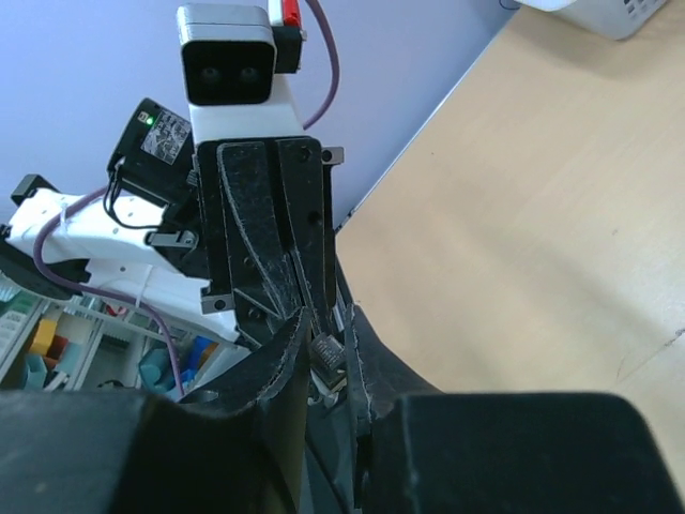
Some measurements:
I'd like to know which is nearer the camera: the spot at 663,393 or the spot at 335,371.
the spot at 335,371
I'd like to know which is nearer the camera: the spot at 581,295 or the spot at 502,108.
the spot at 581,295
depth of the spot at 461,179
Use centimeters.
~55.9 cm
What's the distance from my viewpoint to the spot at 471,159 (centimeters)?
~56.2 cm
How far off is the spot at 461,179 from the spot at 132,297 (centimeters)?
~43.5 cm
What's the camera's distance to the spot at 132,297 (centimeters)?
~49.1 cm
